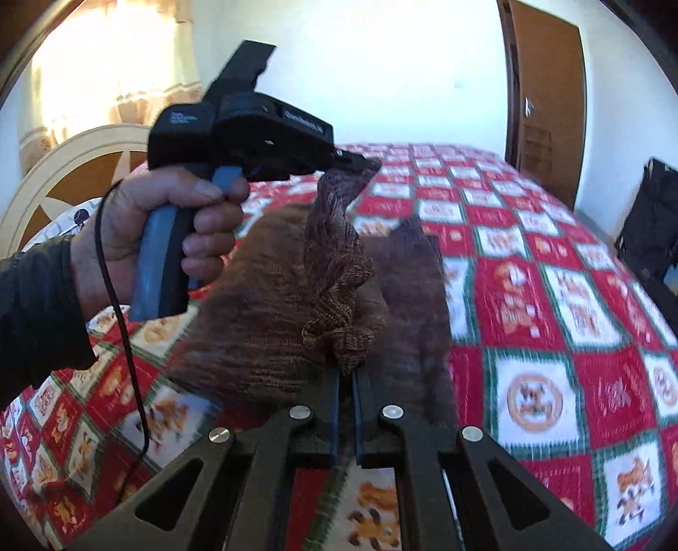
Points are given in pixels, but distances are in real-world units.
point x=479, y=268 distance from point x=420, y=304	11.6 centimeters
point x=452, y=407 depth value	14.9 centimeters
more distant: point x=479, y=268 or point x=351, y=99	point x=351, y=99
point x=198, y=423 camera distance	15.9 centimeters
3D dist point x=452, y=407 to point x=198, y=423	18.5 centimeters
